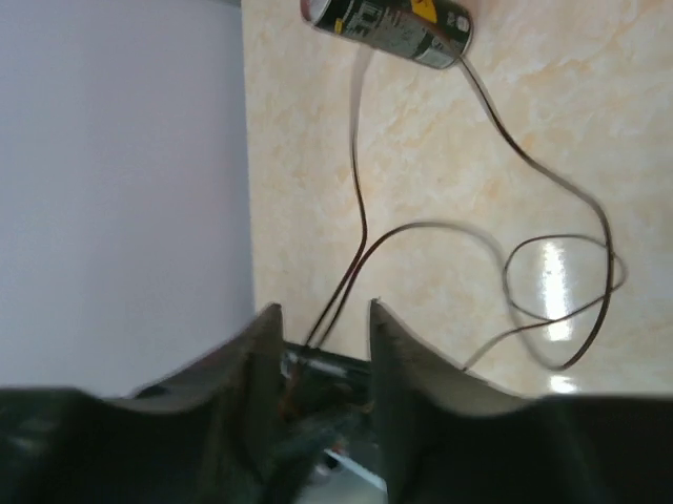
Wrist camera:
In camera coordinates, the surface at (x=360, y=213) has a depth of 51.3 centimeters.
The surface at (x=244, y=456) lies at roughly 7.3 centimeters from the camera.
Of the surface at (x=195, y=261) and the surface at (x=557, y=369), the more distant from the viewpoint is the surface at (x=195, y=261).
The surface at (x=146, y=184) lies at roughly 76.4 centimeters from the camera.
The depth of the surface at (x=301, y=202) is 63.7 centimeters.
